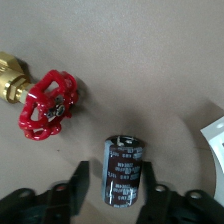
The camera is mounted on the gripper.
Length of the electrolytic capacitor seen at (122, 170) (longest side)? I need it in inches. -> about 2.0 inches
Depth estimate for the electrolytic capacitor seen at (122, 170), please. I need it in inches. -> about 5.4 inches
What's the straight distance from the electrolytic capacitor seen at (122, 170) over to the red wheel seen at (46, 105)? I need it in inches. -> about 2.6 inches
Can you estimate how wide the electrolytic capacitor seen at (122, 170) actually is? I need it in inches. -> about 1.1 inches
